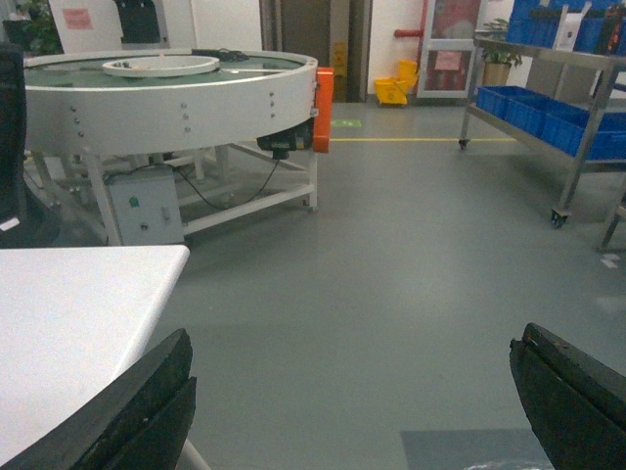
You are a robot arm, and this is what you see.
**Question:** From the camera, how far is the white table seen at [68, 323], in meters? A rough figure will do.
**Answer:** about 0.47 meters

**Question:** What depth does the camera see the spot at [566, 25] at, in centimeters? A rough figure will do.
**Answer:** about 235 centimeters

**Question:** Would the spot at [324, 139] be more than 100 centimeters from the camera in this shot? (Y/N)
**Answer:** Y

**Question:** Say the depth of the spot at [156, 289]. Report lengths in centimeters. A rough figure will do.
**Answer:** about 53 centimeters

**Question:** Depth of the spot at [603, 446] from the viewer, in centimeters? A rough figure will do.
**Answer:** about 7 centimeters

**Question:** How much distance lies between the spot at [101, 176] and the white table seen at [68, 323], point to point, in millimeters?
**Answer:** about 1291 millimeters

